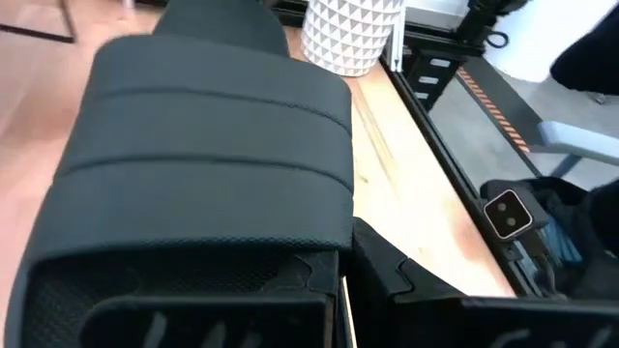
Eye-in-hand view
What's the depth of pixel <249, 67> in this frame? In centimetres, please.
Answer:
10.2
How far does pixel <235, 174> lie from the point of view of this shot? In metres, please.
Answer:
0.084
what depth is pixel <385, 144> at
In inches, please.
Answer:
16.2
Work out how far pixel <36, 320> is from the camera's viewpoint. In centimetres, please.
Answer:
7.7
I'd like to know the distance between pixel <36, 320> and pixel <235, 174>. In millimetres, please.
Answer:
60
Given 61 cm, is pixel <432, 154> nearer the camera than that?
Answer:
yes
